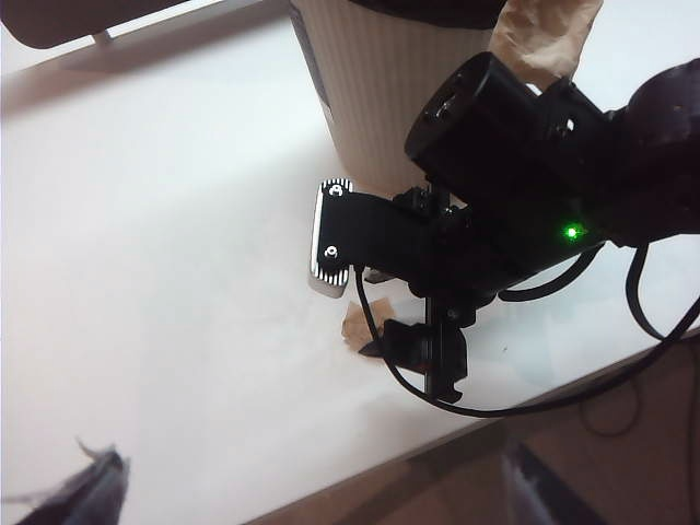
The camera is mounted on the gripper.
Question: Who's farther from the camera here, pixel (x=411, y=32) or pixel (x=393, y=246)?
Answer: pixel (x=411, y=32)

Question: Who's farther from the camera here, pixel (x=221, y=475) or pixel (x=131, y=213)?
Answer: pixel (x=131, y=213)

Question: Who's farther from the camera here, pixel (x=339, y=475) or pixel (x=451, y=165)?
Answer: pixel (x=339, y=475)

